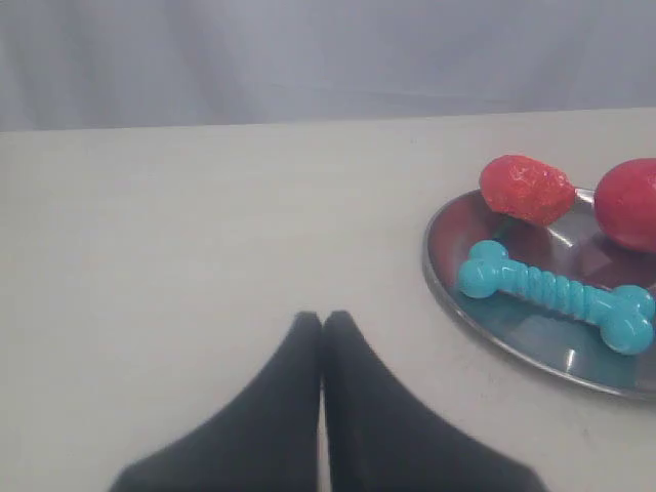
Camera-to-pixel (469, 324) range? 0.340 meters
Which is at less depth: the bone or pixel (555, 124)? The bone
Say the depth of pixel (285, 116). 0.946 meters
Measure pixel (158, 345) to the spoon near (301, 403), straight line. Spoon not visible
